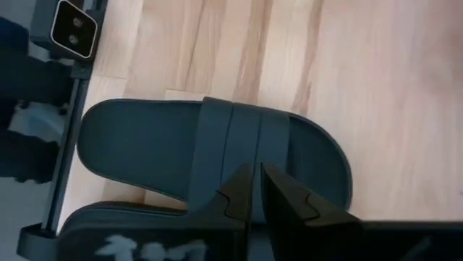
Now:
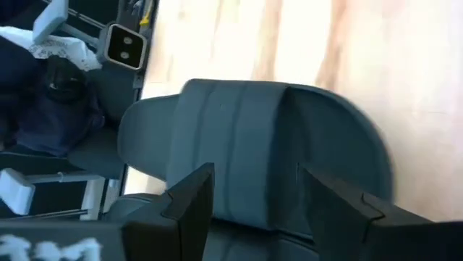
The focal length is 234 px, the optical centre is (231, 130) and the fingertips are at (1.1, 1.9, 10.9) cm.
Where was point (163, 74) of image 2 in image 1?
[124, 69]
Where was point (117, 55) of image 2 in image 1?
[65, 38]
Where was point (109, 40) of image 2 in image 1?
[56, 17]
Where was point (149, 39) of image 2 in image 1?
[100, 24]
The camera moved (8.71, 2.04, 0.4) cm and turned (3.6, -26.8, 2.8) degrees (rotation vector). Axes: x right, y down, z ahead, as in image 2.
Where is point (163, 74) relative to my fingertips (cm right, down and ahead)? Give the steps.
Same point in image 1: (124, 69)
Lens distortion: small
With the camera's turn undone = (124, 69) rotated by (-3.6, 26.8, -2.8) degrees = (239, 92)
Disparity in x = 239 - 163 = 76 px
Pixels from centre = 239 - 231 = 8 px
Depth = (focal length × move right - pixels from centre × move ahead) / disparity = (234 × 8.71 - 8 × 0.4) / 76 = (2038.14 - 3.2) / 76 = 2034.94 / 76 = 26.8 cm
Right of the camera = (x - centre x) × depth / focal length = (163 - 231) × 26.8 / 234 = -7.8 cm
Down from the camera = (y - centre y) × depth / focal length = (74 - 130) × 26.8 / 234 = -6.4 cm
From the fingertips = (right, down, depth) - fingertips = (-7.8, -6.4, 26.8) - (1.1, 1.9, 10.9) = (-8.9, -8.3, 15.9) cm
Between the fingers? no
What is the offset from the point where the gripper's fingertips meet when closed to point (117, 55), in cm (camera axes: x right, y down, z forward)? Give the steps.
Same point in image 1: (65, 38)
Lens distortion: small
With the camera's turn undone = (65, 38) rotated by (-3.6, 26.8, -2.8) degrees = (194, 73)
Disparity in x = 194 - 117 = 77 px
Pixels from centre = 194 - 231 = -37 px
Depth = (focal length × move right - pixels from centre × move ahead) / disparity = (234 × 8.71 - (-37) × 0.4) / 77 = (2038.14 - (-14.8)) / 77 = 2052.94 / 77 = 26.7 cm
Right of the camera ≈ -13.1 cm
Down from the camera ≈ -8.6 cm
From the fingertips = (right, down, depth) - fingertips = (-13.1, -8.6, 26.7) - (1.1, 1.9, 10.9) = (-14.2, -10.5, 15.8) cm
Between the fingers? no
